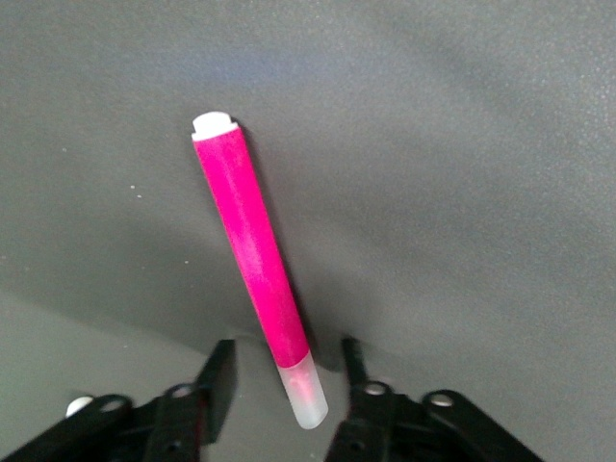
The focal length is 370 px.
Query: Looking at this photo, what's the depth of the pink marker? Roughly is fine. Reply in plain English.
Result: It's 0.13 m away.
